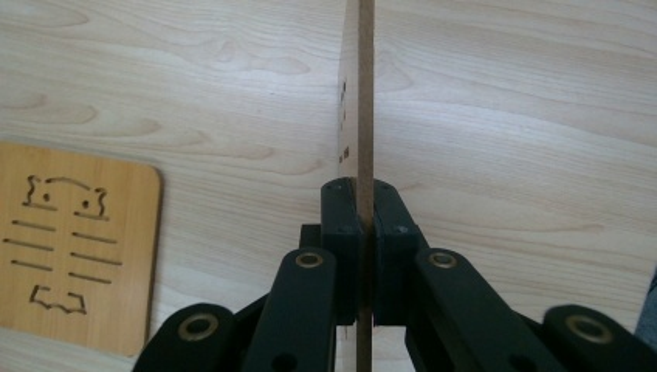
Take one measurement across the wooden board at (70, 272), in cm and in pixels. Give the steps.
Real span ≈ 13.7 cm
Endpoints: (64, 339), (81, 154)
Span in the image = sqrt((81 - 64)^2 + (339 - 154)^2) = 186 px
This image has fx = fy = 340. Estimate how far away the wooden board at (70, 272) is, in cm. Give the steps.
Depth = focal length * real span / span in the image = 340 * 13.7 / 186 = 25.0 cm
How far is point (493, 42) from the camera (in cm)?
20.6
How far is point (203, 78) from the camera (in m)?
0.229
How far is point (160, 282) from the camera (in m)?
0.243
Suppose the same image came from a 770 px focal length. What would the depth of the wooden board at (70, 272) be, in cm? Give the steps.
Depth = focal length * real span / span in the image = 770 * 13.7 / 186 = 56.7 cm
